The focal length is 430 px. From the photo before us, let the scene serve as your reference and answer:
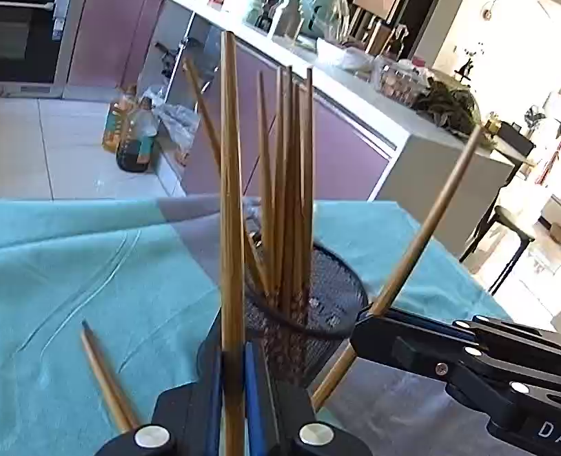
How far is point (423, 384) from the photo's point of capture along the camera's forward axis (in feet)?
1.139

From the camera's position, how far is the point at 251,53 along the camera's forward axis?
1212mm

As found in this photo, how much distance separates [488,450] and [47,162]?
1.791 m

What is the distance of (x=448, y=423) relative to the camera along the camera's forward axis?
31.8cm

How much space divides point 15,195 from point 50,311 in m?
1.378

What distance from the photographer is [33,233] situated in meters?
0.291

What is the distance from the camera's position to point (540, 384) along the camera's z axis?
12.8 cm

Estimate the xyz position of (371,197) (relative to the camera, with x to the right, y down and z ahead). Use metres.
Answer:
(0.190, -0.064, 0.864)

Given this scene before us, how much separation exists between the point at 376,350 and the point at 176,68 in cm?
177.1

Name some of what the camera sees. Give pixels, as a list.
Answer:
- chopstick (231, 242)

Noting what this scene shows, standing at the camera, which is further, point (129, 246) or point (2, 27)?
point (2, 27)

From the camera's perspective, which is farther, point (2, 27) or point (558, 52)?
point (558, 52)

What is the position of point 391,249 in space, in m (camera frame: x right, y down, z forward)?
(0.142, 0.026, 0.526)

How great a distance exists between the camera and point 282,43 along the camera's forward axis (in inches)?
45.56

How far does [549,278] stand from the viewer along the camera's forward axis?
3.598 meters

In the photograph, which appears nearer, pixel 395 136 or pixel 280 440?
pixel 280 440

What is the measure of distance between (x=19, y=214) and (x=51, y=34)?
6.789ft

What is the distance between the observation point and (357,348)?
6.14 inches
